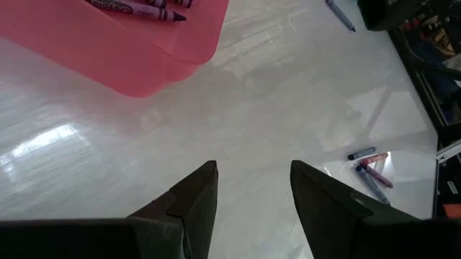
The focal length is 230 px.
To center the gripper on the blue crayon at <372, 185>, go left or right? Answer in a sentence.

The side of the gripper that the blue crayon at <372, 185> is on is the right.

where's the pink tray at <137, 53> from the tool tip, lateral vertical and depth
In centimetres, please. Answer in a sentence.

The TCP reaches the pink tray at <137, 53> after a tool-frame translation of 5.7 centimetres left, 5.3 centimetres up and 2.4 centimetres forward.

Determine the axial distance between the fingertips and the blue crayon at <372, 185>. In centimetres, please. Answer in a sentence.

Along the tool axis, the blue crayon at <372, 185> sits beyond the tool tip by 21.5 centimetres.

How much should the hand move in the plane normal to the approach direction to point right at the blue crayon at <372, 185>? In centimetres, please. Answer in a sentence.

To center the blue crayon at <372, 185> on the tool axis, the gripper moves 20.7 centimetres right and 14.7 centimetres down.

